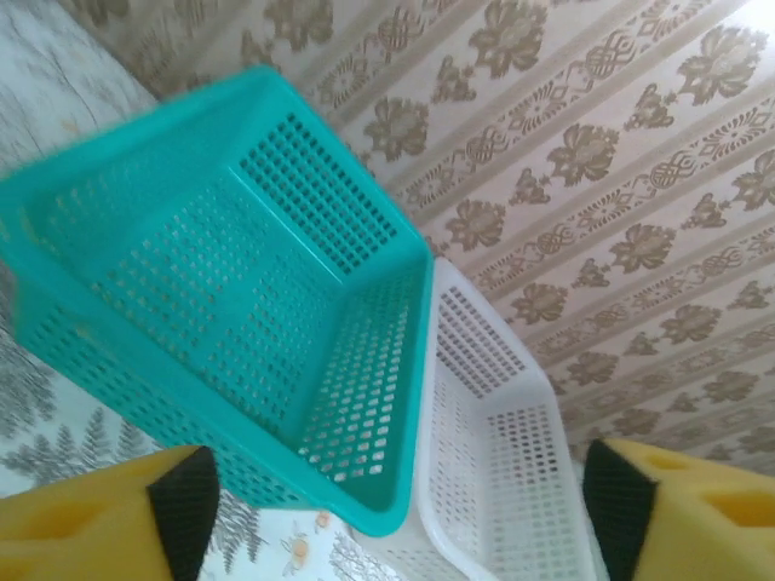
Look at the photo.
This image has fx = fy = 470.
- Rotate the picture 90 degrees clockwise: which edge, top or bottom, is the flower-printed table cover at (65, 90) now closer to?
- top
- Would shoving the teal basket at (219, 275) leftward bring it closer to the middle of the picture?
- no
